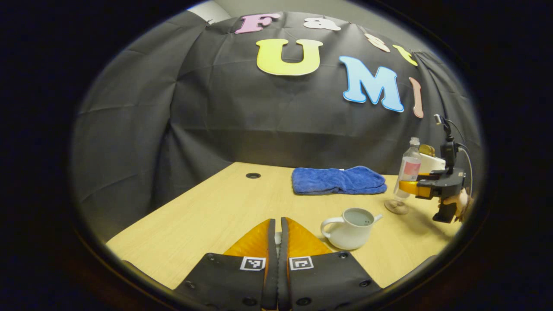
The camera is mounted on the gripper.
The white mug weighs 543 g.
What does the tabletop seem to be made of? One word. Wood
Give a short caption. Gripper facing a mug and a folded towel
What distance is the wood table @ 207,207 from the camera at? 0.295 m
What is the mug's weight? 543 g
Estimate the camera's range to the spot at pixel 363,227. 0.160 m
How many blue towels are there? One
